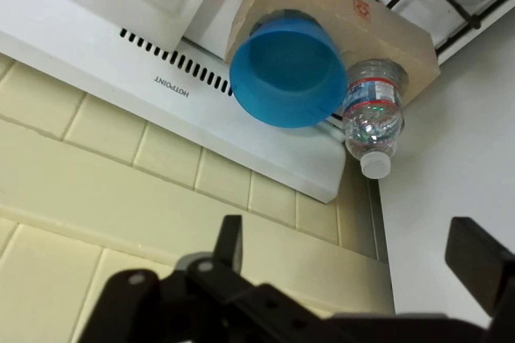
Jaw opening for the bottle?
A) 6.3 cm
B) 3.3 cm
C) 22.8 cm
D) 12.0 cm
Answer:
A
The bottle at (373, 112) to the box at (393, 36), how far?
A) 9.0 cm
B) 15.1 cm
Answer:
A
What's the real length of the bottle, longest dimension?
A) 26.7 cm
B) 12.8 cm
C) 55.7 cm
D) 116.3 cm
Answer:
B
